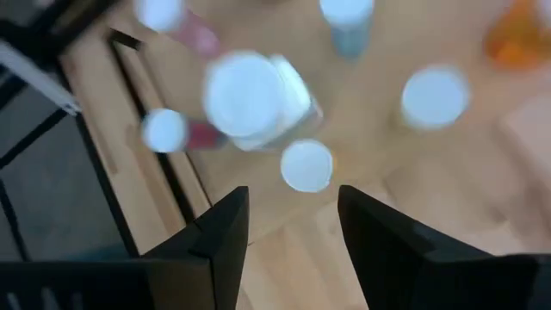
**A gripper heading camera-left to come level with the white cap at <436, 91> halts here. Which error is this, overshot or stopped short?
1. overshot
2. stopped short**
1

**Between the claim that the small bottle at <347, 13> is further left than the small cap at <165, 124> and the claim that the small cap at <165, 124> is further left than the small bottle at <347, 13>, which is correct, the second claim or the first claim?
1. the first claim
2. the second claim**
2

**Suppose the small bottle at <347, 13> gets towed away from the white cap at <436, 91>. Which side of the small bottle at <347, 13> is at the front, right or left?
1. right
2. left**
2

